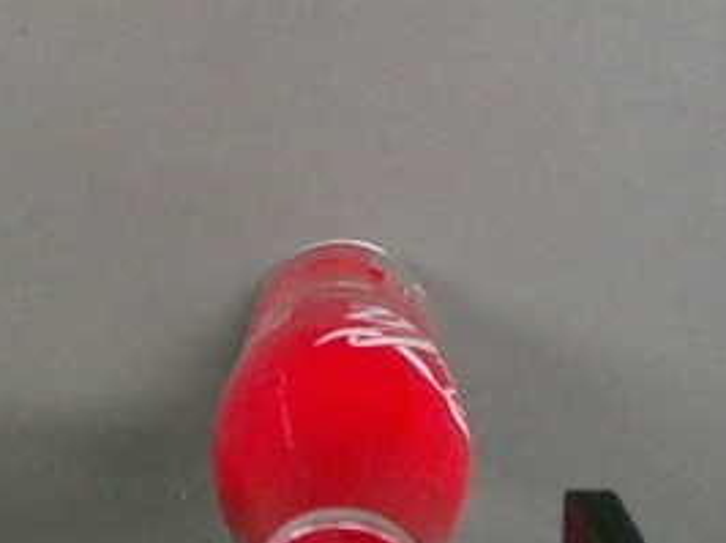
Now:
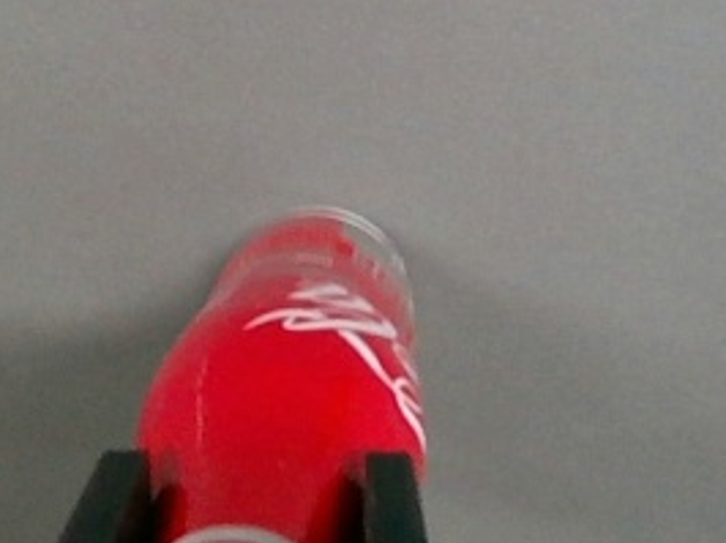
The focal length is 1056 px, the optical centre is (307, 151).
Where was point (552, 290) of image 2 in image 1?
[559, 308]
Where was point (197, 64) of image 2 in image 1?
[231, 99]
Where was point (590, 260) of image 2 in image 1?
[594, 279]
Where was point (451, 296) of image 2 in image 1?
[466, 313]
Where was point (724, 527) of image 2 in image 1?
out of view
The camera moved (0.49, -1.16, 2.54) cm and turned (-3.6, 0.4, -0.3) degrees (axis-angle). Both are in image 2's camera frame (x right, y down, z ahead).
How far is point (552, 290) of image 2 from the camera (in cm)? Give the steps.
Match in image 1: (559, 308)
Lens distortion: small
With the camera's turn undone = (559, 308) rotated by (3.6, -0.4, 0.3) degrees = (549, 242)
Parallax in y = 242 − 290 = -48 px
Pixels from centre = 242 − 151 = 91 px
Depth = (focal length × move down − pixels from centre × move ahead) / parallax = (1056 × (-1.16) − 91 × 2.54) / (-48) = (-1224.96 − 231.14) / (-48) = -1456.1 / (-48) = 30.3 cm
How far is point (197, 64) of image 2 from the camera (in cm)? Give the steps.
Match in image 1: (231, 99)
Lens distortion: small
With the camera's turn undone = (231, 99) rotated by (3.6, -0.4, 0.3) degrees = (224, 32)
Parallax in y = 32 − 64 = -32 px
Pixels from centre = 32 − 151 = -119 px
Depth = (focal length × move down − pixels from centre × move ahead) / parallax = (1056 × (-1.16) − (-119) × 2.54) / (-32) = (-1224.96 − (-302.26)) / (-32) = -922.7 / (-32) = 28.8 cm
